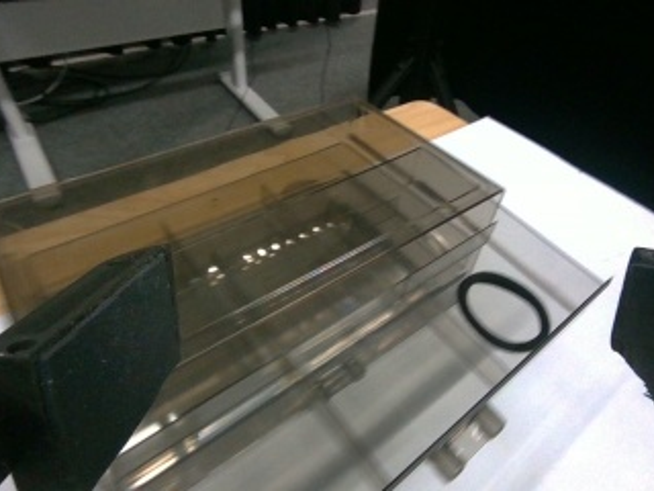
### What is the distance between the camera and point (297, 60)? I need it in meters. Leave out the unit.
2.16

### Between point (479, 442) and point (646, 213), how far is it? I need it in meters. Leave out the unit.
0.37

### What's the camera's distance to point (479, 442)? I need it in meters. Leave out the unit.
0.17

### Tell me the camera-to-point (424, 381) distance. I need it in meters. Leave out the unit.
0.27

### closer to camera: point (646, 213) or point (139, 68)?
point (646, 213)

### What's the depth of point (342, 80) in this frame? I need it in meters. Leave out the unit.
2.04

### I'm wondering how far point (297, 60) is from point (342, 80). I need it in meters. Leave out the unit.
0.28

